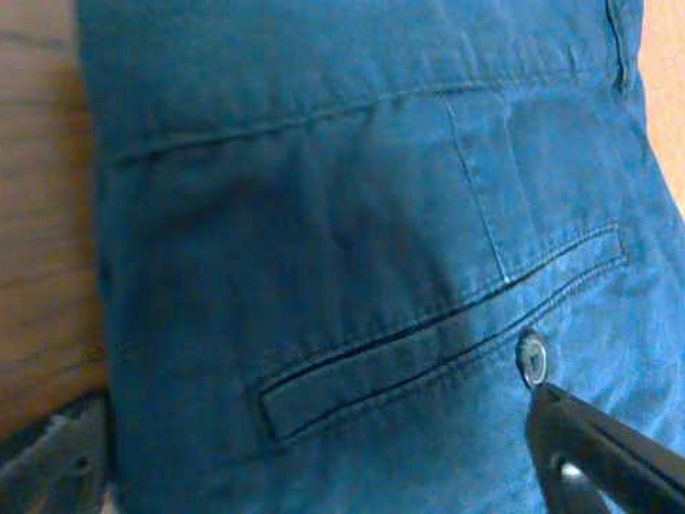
[request] Of the right or left border of the picture, which does the small button at pixel x=531, y=349 sit away from?
[reply] left
[request] If the box drawn around the small button at pixel x=531, y=349 is expanded until it covers the welt pocket too, which vertical edge of the box stays where it was, the left or right one?
[reply] right
